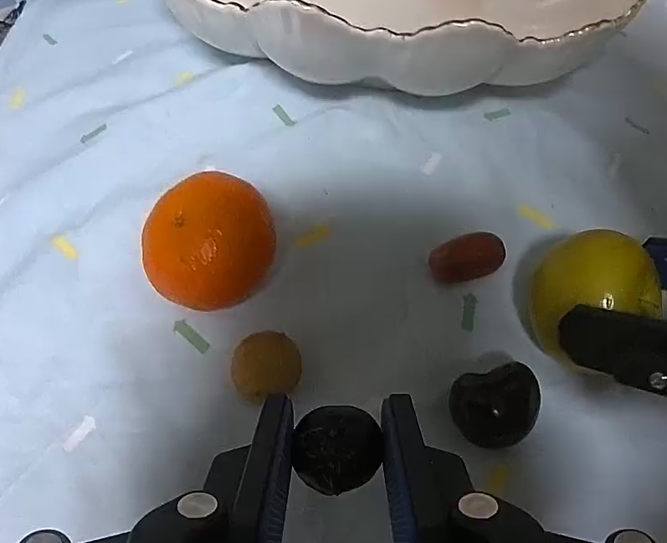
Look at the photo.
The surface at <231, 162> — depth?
Around 20.9 cm.
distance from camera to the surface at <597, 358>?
Around 12.8 cm.
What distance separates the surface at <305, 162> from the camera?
Around 21.1 cm.
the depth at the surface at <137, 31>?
Around 26.3 cm.
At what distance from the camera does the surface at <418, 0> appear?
Around 28.2 cm.
